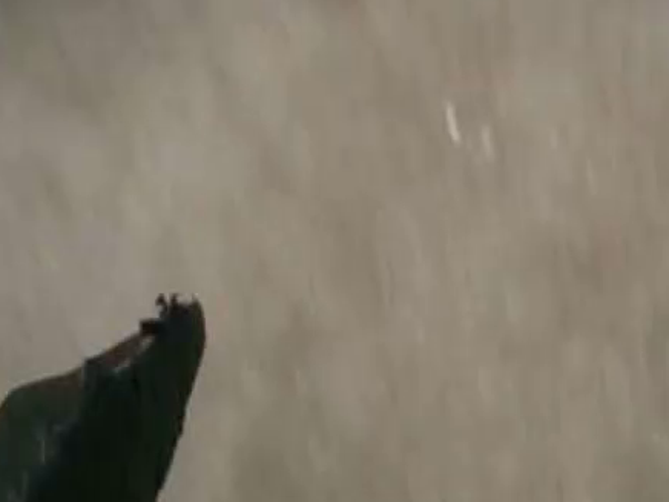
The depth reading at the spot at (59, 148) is 64.2 cm.
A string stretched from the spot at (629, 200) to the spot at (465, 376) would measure 15.1 cm.
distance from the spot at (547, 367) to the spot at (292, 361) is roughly 16.9 cm
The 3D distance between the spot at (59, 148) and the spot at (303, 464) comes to 30.3 cm.
